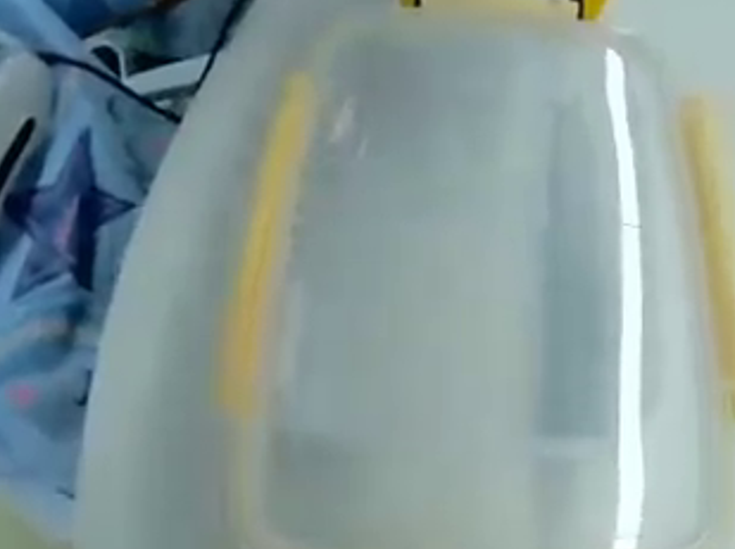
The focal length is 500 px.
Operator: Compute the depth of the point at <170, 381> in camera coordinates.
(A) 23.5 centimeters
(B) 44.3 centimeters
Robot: A
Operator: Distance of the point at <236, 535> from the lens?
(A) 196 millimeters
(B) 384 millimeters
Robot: A
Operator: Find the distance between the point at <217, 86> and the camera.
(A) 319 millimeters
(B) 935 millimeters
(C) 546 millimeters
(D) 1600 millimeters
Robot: A
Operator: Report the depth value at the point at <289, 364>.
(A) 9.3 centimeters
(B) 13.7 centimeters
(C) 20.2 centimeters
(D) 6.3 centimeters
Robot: C
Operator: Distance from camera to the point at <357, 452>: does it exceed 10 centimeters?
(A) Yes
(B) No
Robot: A
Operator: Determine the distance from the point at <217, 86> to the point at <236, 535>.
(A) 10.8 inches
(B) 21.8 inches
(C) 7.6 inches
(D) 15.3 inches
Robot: A
